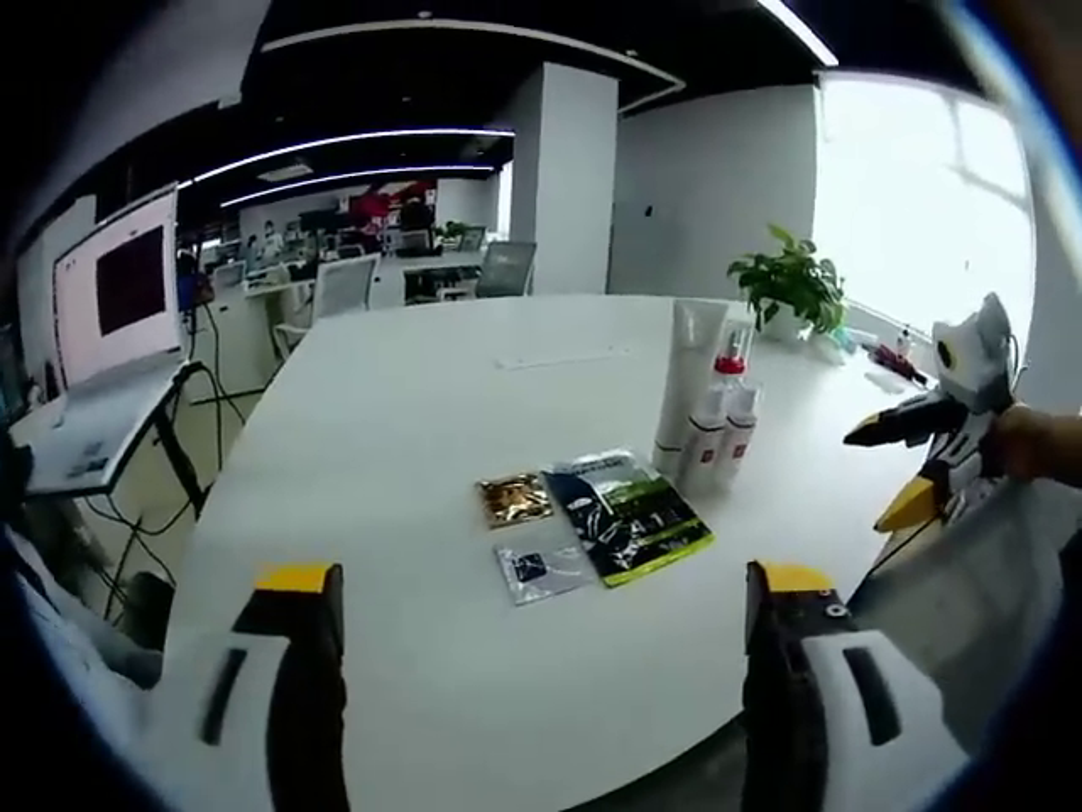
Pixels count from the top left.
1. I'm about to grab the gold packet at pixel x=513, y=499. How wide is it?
63 mm
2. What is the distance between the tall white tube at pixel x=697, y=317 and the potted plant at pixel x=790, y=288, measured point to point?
823 mm
